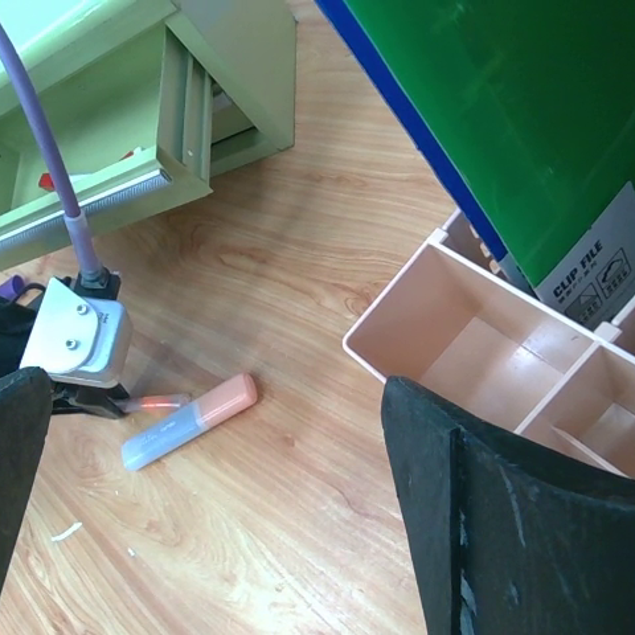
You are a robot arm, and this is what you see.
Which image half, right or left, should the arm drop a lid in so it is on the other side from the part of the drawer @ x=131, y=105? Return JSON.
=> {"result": "right"}
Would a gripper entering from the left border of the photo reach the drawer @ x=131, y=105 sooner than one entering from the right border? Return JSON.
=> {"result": "yes"}
